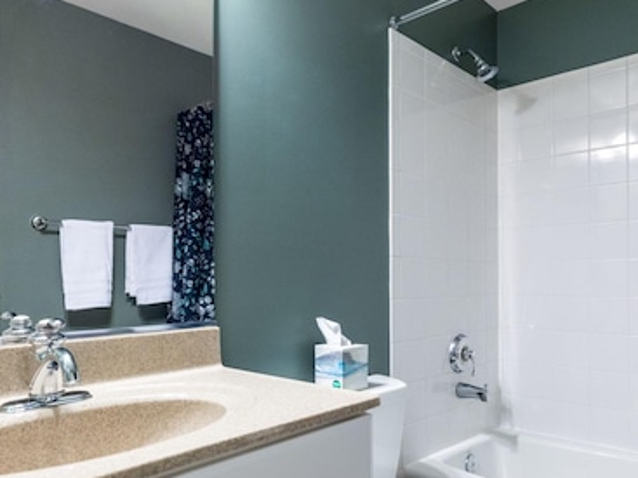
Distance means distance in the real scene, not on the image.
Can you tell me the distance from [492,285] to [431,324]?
1.68 ft

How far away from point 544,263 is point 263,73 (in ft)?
4.73

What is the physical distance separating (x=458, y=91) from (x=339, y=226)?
938 mm

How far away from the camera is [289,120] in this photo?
1.50 metres

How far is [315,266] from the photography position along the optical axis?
152cm

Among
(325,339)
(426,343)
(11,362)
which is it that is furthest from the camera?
(426,343)

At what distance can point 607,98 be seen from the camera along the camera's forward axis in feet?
6.47

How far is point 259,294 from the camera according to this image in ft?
4.54

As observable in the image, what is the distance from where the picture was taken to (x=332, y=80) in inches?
64.5

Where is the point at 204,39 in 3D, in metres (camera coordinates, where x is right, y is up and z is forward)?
(-0.27, 0.50, 1.35)

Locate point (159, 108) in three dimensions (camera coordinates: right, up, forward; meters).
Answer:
(-0.36, 0.30, 1.27)

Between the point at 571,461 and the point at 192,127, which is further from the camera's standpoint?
the point at 571,461

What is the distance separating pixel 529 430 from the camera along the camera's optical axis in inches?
81.9

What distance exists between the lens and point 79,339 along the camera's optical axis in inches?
42.7

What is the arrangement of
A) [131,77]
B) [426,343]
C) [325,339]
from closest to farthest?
[131,77] < [325,339] < [426,343]

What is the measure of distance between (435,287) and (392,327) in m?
0.30

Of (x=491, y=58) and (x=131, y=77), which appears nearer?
(x=131, y=77)

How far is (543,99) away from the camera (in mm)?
2176

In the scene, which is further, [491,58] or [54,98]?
[491,58]

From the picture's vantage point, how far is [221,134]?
135 cm

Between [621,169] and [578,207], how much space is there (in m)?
0.22

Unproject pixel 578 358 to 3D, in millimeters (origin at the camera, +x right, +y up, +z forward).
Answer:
(1114, -513, 1966)

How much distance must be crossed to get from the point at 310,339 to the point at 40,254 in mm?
723
